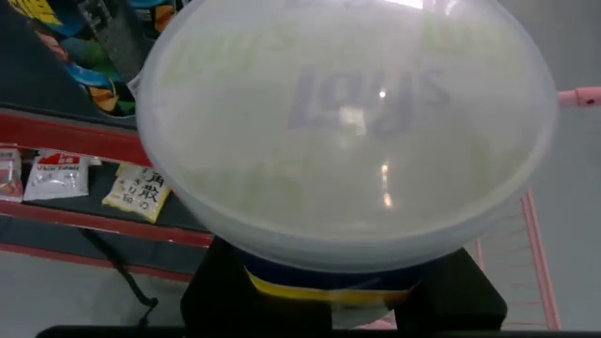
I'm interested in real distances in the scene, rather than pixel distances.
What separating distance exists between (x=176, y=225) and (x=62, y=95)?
1.391ft

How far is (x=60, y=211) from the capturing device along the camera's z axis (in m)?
0.711

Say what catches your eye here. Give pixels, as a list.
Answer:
- translucent plastic lid [347, 122]

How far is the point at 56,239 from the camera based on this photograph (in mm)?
1065

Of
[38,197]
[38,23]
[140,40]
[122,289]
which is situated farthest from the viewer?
[122,289]

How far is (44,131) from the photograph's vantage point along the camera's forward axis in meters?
0.337

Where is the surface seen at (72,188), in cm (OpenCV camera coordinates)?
(-51.5, 4.1, 71.1)

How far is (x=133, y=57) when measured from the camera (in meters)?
0.287

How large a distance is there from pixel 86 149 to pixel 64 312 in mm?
991

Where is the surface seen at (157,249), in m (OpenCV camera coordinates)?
(-0.484, 0.273, 1.070)

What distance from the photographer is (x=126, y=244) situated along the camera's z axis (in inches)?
42.22

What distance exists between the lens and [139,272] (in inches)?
42.48

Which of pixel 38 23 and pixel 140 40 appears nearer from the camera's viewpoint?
pixel 38 23

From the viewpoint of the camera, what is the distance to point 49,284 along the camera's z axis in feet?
3.451

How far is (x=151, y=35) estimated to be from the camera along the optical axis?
307 mm

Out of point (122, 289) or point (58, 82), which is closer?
point (58, 82)

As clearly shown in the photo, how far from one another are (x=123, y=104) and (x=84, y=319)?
1.053 meters

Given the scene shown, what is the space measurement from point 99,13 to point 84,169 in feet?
1.997
